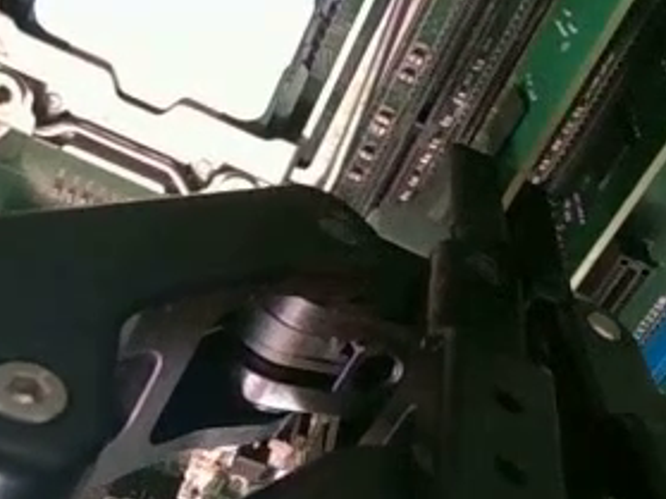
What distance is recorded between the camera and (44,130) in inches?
7.08

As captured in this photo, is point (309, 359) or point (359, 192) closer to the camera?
point (309, 359)

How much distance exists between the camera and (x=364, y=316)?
11.5 centimetres

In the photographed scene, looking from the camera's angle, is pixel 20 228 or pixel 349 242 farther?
pixel 349 242

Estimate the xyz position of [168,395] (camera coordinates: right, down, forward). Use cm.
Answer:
(-1.8, 1.6, 10.4)

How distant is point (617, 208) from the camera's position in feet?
0.472

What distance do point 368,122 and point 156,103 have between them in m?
0.038

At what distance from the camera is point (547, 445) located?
0.089m

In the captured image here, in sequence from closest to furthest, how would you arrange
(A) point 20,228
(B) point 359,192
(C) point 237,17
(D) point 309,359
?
(A) point 20,228 < (D) point 309,359 < (C) point 237,17 < (B) point 359,192

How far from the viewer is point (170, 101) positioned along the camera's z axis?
0.172m

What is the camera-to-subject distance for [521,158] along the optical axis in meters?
0.155

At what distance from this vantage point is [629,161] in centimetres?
14.7

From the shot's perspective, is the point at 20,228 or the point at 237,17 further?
the point at 237,17

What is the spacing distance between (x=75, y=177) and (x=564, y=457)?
11.8 centimetres

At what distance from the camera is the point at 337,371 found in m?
0.115

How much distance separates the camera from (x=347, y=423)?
0.374 feet

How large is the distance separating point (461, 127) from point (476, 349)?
3.07 inches

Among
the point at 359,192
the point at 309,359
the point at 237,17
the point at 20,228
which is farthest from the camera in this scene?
the point at 359,192

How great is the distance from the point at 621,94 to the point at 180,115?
0.078 meters

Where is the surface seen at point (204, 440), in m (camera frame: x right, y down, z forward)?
(-0.014, 0.022, 0.108)

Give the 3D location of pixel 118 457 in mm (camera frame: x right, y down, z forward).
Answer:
(-21, 21, 97)

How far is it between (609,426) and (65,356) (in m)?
0.059

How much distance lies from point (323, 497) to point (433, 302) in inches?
1.53
